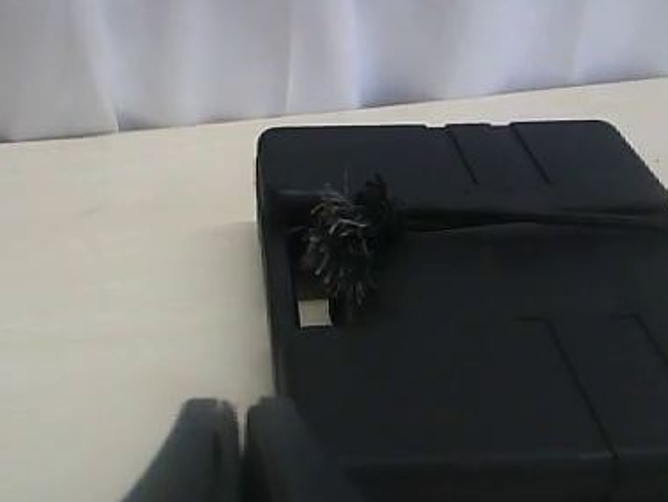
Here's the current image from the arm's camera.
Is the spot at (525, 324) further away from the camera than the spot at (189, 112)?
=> no
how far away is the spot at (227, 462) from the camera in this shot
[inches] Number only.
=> 3.7
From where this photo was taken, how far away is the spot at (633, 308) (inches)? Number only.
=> 14.9
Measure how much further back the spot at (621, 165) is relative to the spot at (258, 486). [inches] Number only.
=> 15.3
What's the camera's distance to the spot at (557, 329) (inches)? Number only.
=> 14.4
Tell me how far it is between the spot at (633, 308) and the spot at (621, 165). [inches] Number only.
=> 5.0
